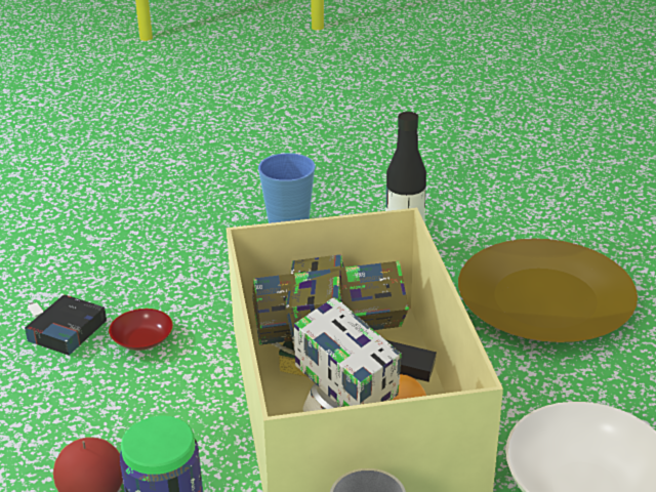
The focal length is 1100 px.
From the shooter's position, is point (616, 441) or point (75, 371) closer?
point (616, 441)

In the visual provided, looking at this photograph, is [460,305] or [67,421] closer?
[460,305]

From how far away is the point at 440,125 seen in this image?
6.780 feet

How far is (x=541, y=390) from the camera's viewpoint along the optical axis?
1.442 meters

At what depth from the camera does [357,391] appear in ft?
3.934

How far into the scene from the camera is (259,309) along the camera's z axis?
140.6cm

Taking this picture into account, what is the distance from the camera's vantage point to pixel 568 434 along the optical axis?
52.99 inches

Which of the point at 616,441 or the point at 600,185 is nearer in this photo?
the point at 616,441

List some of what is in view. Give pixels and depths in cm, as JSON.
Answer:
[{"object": "plate", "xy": [547, 290], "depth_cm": 161.8}, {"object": "box", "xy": [345, 356], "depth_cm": 120.8}, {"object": "bowl", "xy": [140, 328], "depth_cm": 155.5}]

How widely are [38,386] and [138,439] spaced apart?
324mm

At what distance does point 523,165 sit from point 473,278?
1.265ft

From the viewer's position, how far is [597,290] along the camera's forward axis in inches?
63.56

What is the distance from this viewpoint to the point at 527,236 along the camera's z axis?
1.748 metres

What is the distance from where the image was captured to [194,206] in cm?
183.5

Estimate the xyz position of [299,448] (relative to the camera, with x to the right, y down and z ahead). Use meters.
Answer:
(-0.030, 0.217, 1.182)

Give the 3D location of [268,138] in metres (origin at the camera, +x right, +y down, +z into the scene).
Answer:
(-0.110, -0.197, 2.031)

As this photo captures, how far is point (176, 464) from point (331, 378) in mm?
196

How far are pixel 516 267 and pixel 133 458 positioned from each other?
72.6 centimetres
